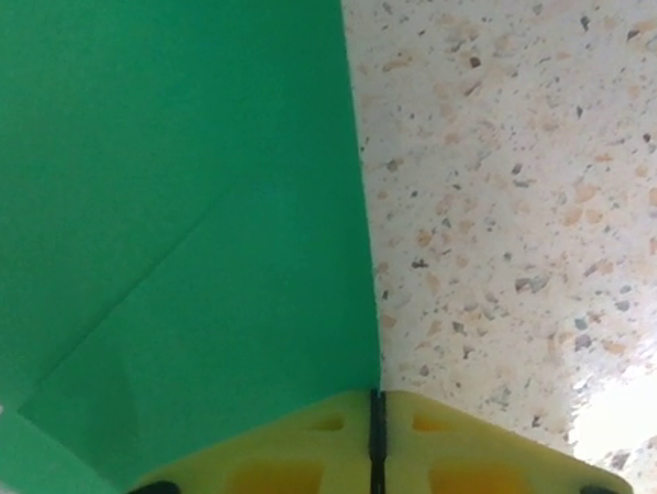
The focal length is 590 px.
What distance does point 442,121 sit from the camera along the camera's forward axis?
112 mm

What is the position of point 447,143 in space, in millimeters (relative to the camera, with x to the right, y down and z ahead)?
(23, -20, 113)

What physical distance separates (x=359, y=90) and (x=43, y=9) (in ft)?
0.19

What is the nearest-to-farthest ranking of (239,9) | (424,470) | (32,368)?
(424,470) < (239,9) < (32,368)

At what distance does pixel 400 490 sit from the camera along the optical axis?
2.48 inches

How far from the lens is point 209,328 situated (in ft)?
0.39

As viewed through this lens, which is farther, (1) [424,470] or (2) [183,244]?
(2) [183,244]

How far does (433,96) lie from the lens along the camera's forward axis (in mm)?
112

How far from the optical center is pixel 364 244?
0.378 feet

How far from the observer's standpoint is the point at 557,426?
11.3 centimetres

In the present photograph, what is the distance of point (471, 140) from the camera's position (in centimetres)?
11.2

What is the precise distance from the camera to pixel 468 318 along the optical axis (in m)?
0.12

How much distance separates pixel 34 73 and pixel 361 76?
0.06 meters

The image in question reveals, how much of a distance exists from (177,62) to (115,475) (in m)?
0.08

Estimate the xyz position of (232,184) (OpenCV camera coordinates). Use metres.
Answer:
(-0.018, -0.012, 0.113)

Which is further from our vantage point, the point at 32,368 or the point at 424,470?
the point at 32,368

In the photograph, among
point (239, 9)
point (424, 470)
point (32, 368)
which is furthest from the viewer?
point (32, 368)

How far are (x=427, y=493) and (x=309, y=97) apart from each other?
7.1 centimetres

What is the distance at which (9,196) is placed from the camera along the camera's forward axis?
115 mm

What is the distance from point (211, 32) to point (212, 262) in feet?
0.14

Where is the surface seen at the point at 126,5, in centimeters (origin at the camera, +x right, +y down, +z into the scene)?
(-3.5, -4.2, 10.3)

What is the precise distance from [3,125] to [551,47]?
0.10 meters

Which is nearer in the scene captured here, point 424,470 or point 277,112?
point 424,470
